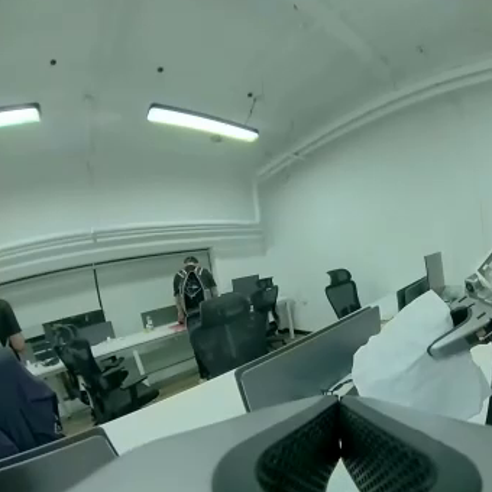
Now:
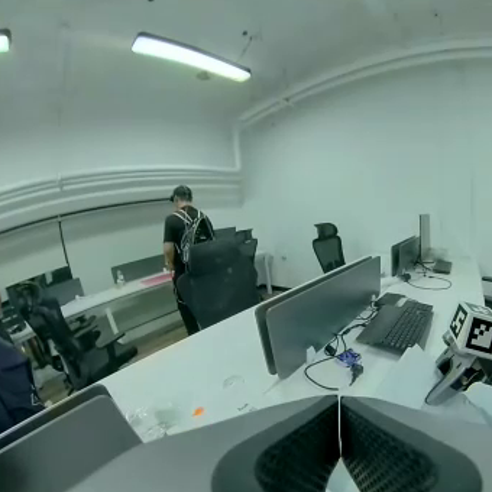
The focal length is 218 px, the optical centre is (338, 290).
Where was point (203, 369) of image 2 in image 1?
[200, 418]
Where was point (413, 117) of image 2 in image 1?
[414, 157]
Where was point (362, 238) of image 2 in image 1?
[379, 279]
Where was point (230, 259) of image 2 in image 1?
[240, 311]
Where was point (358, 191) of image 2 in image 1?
[369, 235]
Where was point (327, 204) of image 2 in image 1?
[342, 249]
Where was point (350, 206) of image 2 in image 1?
[365, 249]
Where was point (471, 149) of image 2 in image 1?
[474, 180]
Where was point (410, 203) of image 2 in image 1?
[420, 242]
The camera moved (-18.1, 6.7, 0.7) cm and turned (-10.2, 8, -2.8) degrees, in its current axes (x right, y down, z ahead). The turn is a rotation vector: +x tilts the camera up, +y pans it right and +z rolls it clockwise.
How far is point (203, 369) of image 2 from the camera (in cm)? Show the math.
Same point in image 1: (200, 418)
Lens distortion: too large to triangulate
Depth by eye ≈ 70.4 cm
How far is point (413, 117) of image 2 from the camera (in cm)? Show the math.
Same point in image 1: (414, 157)
Lens distortion: too large to triangulate
Depth by eye ≈ 199.6 cm
